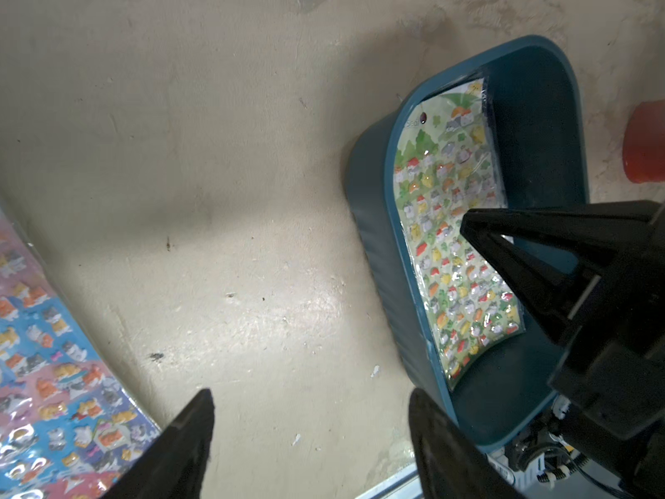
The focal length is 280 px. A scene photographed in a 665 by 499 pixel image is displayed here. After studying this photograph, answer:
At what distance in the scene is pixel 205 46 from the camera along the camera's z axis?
15.4cm

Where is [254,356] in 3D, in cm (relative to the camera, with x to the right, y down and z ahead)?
(-5.6, 7.1, 19.6)

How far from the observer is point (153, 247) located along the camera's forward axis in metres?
0.159

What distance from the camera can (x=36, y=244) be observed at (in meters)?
0.135

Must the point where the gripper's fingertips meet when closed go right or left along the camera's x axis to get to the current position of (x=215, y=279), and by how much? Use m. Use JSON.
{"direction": "left", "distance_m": 0.069}

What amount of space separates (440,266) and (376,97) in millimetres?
138

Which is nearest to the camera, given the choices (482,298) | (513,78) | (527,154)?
(513,78)

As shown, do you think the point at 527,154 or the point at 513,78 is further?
the point at 527,154

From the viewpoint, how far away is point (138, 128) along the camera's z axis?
0.146 m

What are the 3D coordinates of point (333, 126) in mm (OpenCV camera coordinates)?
(0, -81, 194)

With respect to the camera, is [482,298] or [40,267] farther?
[482,298]

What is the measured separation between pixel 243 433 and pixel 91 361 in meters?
0.110

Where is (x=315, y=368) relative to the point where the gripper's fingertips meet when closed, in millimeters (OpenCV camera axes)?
(-8, 38, 122)

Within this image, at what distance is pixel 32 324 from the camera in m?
0.139

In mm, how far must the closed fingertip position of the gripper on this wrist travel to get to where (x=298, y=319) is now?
111

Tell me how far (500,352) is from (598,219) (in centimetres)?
17.5

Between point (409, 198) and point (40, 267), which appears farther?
point (409, 198)

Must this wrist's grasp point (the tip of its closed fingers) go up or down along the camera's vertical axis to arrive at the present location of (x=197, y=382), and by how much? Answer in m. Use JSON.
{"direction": "down", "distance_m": 0.035}

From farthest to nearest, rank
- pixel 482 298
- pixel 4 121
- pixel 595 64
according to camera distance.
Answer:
pixel 595 64 > pixel 482 298 > pixel 4 121

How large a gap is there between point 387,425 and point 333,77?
0.899 ft

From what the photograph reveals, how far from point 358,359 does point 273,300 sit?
9.1 cm

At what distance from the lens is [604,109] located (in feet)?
1.068

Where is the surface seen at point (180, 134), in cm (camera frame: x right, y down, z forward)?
(-8.9, -6.3, 15.5)

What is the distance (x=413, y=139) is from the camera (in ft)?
0.705

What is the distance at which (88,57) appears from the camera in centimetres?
13.2

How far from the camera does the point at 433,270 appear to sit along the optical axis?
24.2 cm

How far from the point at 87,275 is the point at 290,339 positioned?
130 mm
